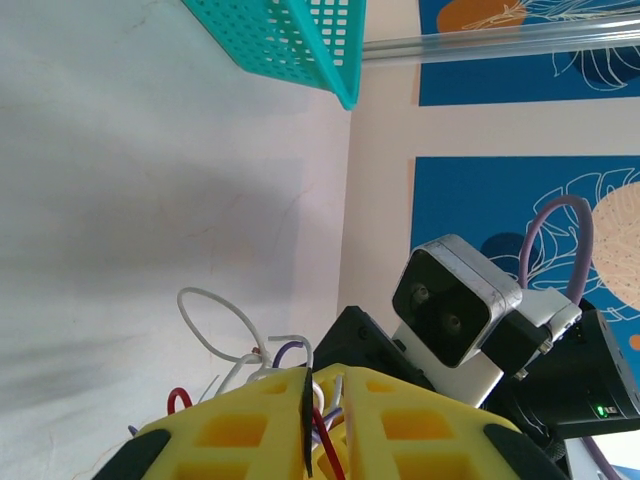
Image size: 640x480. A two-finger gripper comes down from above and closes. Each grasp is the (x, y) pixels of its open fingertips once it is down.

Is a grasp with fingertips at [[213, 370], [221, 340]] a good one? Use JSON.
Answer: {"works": true}

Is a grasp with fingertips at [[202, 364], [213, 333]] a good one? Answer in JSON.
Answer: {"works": true}

